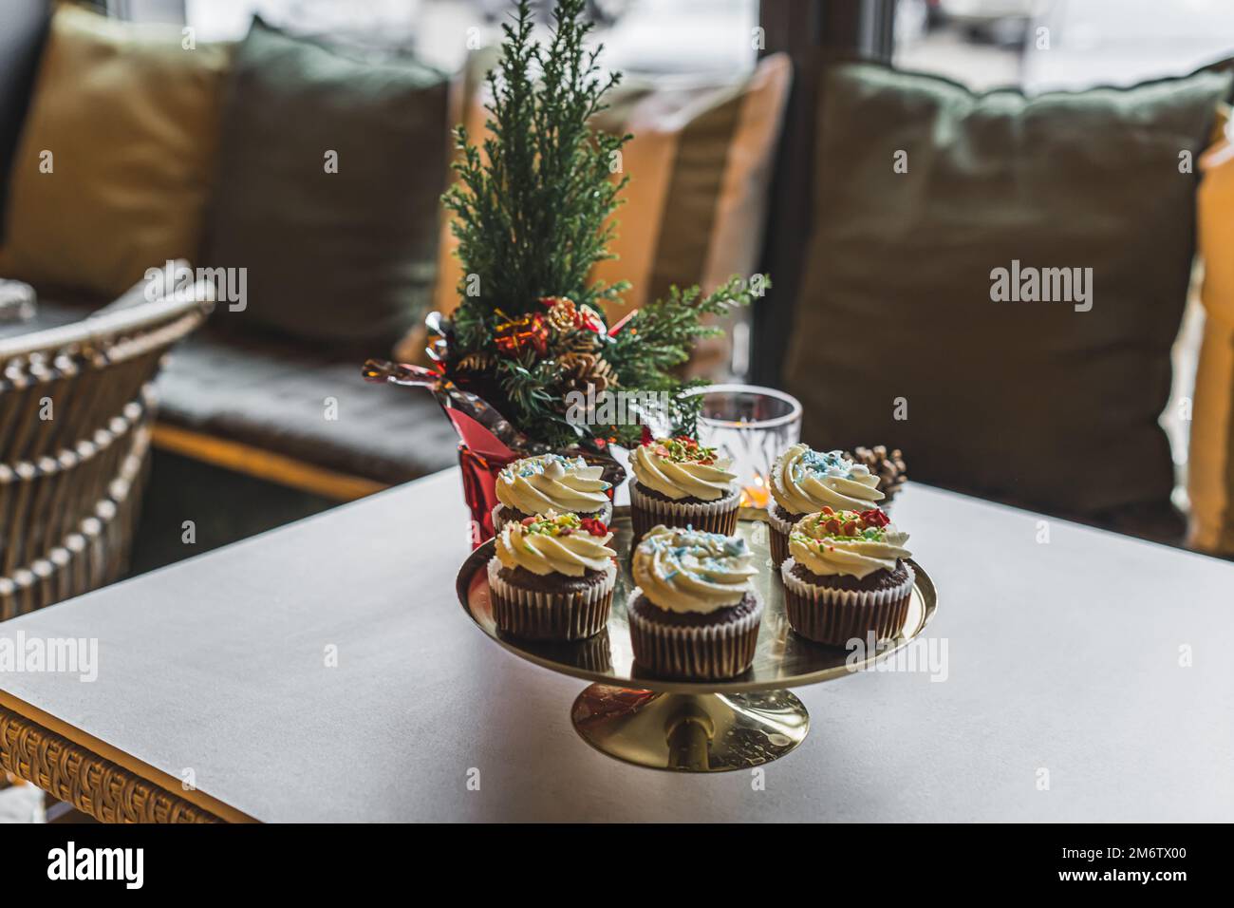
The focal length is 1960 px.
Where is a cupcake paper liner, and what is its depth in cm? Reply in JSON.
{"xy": [844, 609], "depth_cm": 110.0}
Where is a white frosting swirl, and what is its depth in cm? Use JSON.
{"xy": [846, 546], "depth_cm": 111.7}
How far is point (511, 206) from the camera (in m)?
1.303
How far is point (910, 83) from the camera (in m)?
1.948
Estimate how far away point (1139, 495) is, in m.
1.787
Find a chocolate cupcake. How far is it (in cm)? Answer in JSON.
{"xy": [694, 604], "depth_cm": 106.2}
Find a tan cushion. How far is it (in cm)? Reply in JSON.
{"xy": [675, 188], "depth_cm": 201.9}
